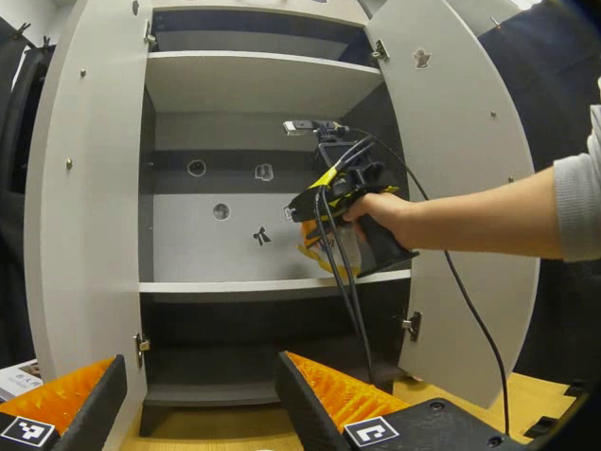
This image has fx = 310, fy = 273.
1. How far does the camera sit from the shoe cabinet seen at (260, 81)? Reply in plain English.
55.6 cm or so.
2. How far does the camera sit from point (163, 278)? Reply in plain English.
64.3 cm or so.
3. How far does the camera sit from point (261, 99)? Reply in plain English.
64.6 cm or so.
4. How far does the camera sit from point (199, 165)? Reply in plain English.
66.3 cm or so.
